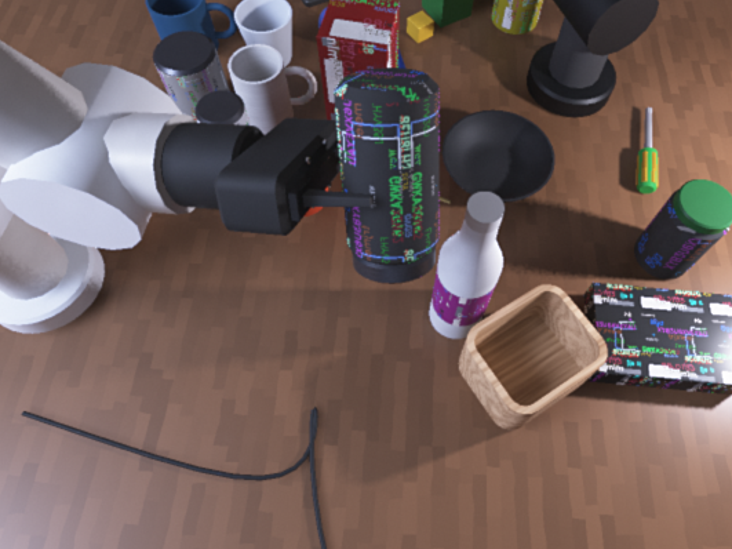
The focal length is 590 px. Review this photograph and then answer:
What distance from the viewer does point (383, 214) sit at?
1.233 ft

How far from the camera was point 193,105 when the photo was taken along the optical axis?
74.7 cm

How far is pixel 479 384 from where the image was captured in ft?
1.98

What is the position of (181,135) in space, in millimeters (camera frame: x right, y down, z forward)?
(-125, -95, 409)

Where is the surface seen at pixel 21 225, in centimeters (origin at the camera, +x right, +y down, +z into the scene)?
(-32.8, -4.8, 59.2)

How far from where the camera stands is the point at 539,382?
63.5 cm

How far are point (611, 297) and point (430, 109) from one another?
39.2 centimetres

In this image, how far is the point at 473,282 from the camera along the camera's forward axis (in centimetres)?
53.2

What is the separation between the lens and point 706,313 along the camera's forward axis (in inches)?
24.72

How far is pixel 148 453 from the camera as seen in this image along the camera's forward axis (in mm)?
619

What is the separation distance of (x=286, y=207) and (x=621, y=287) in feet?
1.44

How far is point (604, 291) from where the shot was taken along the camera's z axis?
643mm

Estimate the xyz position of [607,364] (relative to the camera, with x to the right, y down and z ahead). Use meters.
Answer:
(0.253, 0.094, 0.608)

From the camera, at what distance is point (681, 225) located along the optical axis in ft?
1.95
